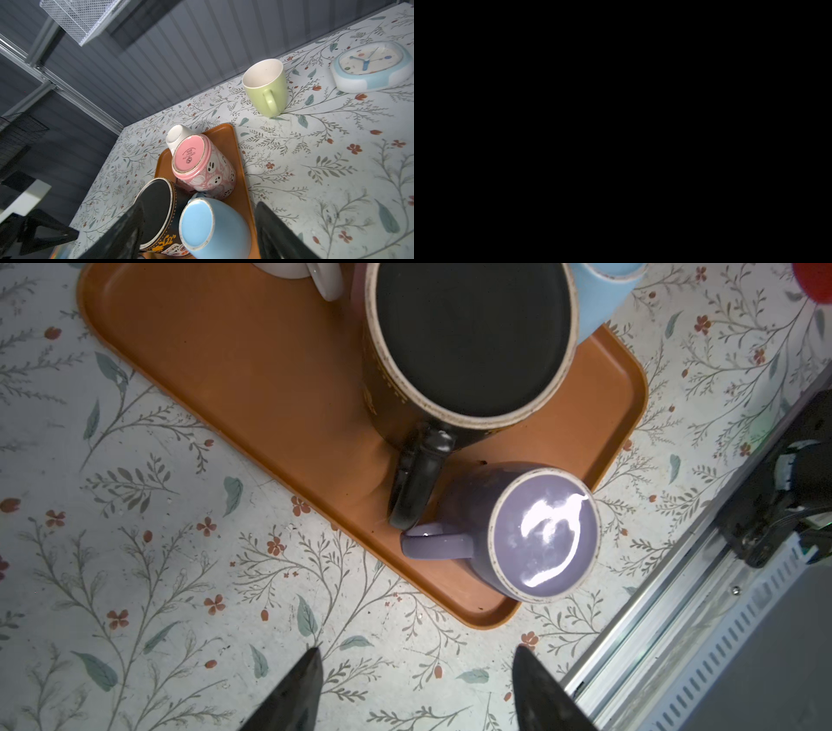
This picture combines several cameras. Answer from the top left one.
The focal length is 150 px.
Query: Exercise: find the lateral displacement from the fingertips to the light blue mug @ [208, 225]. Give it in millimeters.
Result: 13mm to the right
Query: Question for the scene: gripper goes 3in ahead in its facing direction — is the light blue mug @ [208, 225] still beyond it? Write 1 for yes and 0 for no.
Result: 0
